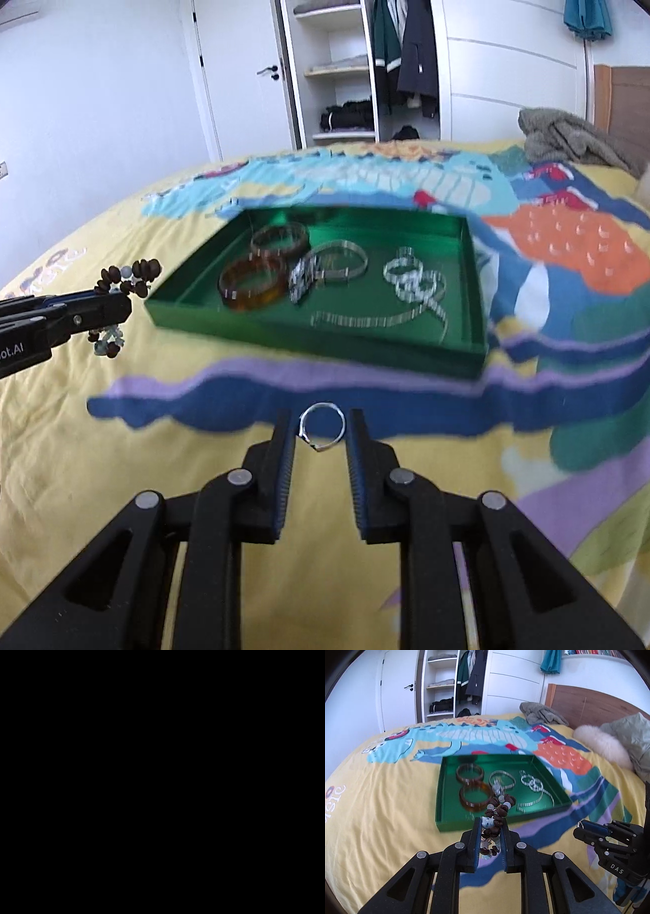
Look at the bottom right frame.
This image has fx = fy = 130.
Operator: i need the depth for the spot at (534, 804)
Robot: 28.1 centimetres
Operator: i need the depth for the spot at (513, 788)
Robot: 31.4 centimetres
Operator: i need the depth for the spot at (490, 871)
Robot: 16.6 centimetres
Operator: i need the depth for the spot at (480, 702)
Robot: 132.4 centimetres
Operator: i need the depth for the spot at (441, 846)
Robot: 18.9 centimetres
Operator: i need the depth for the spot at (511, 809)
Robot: 26.4 centimetres
